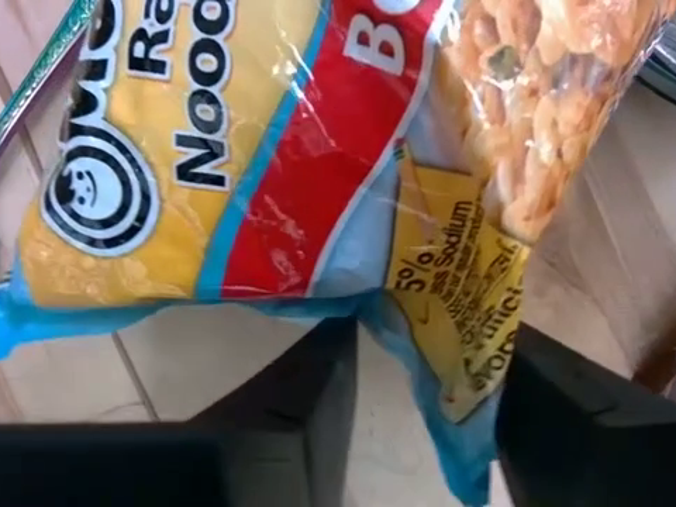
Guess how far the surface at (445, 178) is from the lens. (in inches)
2.7
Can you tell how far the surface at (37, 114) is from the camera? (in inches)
5.1
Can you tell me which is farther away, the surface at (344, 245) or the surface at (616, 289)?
surface at (616, 289)
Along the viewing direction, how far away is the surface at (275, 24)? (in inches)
2.6
